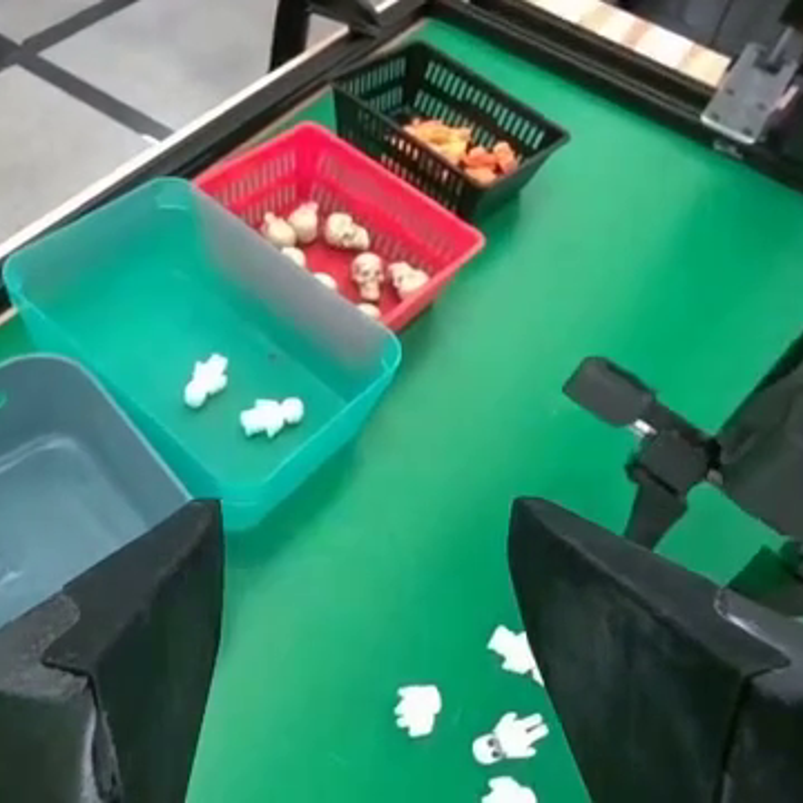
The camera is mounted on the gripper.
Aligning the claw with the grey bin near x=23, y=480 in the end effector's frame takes 15 cm to the left and 11 cm down.
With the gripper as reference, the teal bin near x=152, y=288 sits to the left.
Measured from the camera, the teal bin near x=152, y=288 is 46 cm away.
